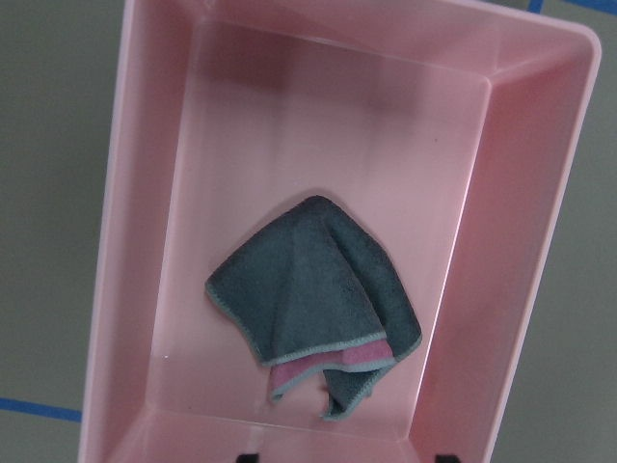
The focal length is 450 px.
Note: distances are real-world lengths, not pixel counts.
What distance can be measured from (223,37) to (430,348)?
0.288 metres

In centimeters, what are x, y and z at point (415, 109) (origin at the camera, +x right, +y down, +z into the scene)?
(7.9, -9.0, 33.3)

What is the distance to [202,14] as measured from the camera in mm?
304

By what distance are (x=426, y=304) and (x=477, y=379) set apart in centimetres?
7.7

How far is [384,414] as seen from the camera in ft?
1.223

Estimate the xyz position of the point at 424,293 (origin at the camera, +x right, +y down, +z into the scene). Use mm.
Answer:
(93, 51, 360)

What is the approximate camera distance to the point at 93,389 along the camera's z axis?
24.9 cm

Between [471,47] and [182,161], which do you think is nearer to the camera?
[471,47]

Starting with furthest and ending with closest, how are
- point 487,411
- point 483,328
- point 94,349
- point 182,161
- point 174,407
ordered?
point 174,407, point 182,161, point 483,328, point 487,411, point 94,349

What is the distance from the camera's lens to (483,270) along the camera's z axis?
1.030ft

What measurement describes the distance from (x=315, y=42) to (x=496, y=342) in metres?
0.238

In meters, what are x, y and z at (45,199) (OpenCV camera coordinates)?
(-0.197, -0.023, 0.332)

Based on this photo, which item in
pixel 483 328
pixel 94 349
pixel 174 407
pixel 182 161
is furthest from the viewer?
pixel 174 407

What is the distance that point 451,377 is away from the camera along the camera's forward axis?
33.0cm

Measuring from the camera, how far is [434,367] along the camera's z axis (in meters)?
0.358

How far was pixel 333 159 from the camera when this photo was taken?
337 mm

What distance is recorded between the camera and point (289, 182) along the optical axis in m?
0.338

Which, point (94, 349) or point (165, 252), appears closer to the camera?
point (94, 349)

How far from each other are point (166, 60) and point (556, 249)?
0.326m

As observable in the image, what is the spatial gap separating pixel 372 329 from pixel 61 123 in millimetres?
269

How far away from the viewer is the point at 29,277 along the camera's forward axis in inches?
13.39

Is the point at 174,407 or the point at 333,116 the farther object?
the point at 174,407

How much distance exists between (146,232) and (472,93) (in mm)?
255
